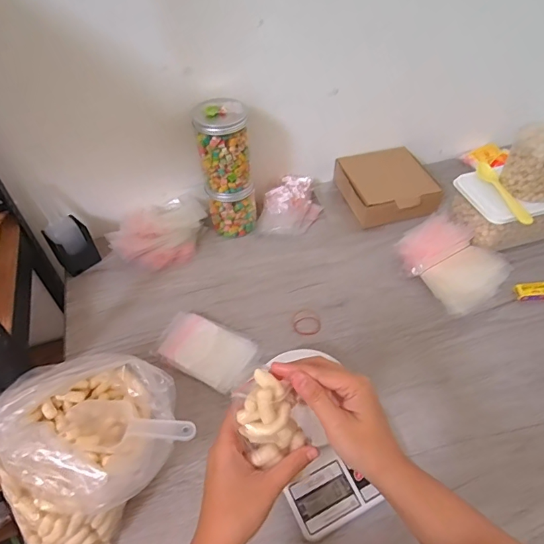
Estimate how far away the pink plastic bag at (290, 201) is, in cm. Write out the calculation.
Edge pixels: (263, 207), (322, 207)
Real size ≈ 11.7 cm
Size in the image = 322 - 263 = 59 px
Focal length ≈ 420 px
Depth = focal length × real size / size in the image = 420 × 11.7 / 59 = 83.3 cm
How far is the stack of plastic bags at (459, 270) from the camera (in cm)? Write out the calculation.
Edge pixels: (416, 225), (488, 301)
Real size ≈ 17.3 cm
Size in the image = √((488 - 416)² + (301 - 225)²) = 105 px
Depth = focal length × real size / size in the image = 420 × 17.3 / 105 = 69.2 cm
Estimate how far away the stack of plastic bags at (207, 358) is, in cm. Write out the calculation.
Edge pixels: (167, 327), (250, 373)
Real size ≈ 14.4 cm
Size in the image = √((250 - 167)² + (373 - 327)²) = 95 px
Depth = focal length × real size / size in the image = 420 × 14.4 / 95 = 63.7 cm
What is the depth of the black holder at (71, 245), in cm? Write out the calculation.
Edge pixels: (58, 220), (87, 269)
Real size ≈ 10.1 cm
Size in the image = √((87 - 58)² + (269 - 220)²) = 57 px
Depth = focal length × real size / size in the image = 420 × 10.1 / 57 = 74.4 cm
